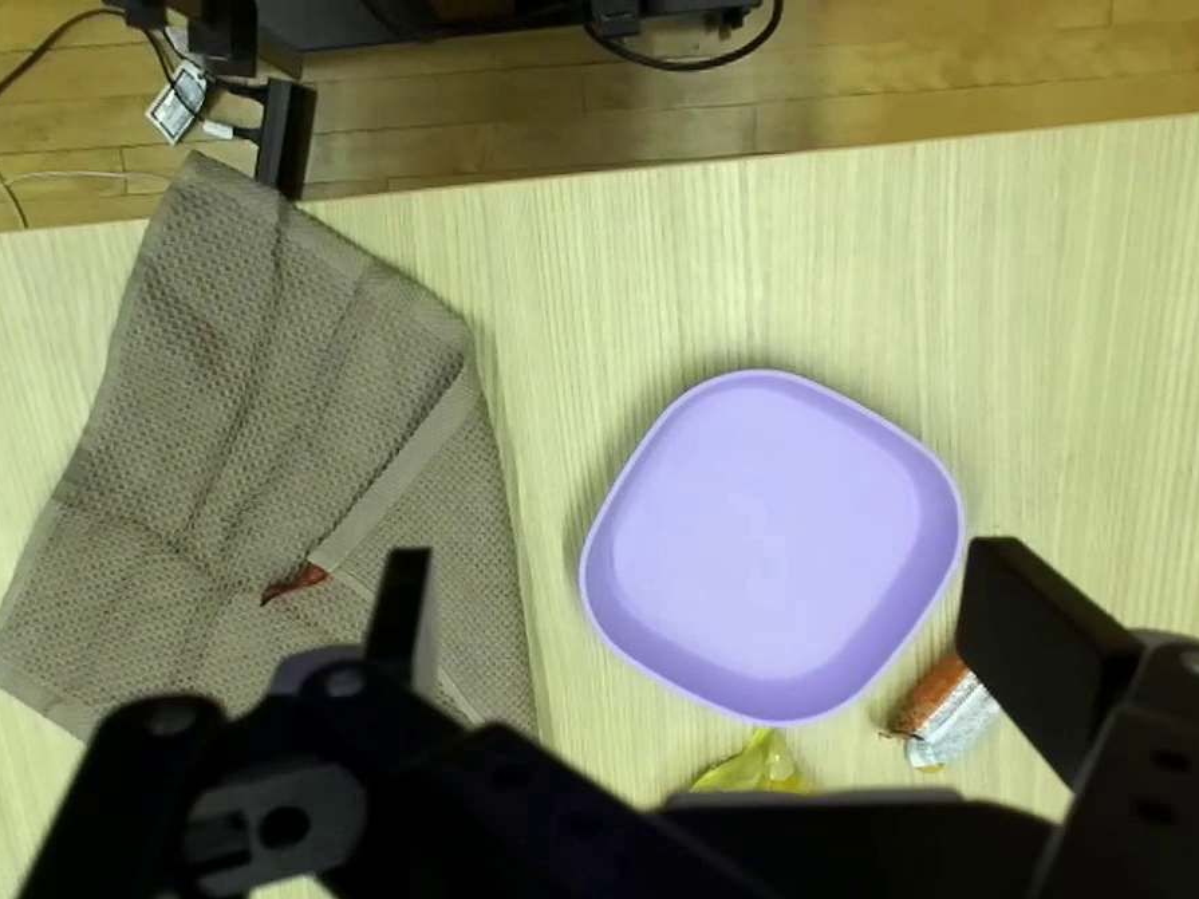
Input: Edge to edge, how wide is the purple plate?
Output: 182 mm
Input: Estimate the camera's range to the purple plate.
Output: 550 mm
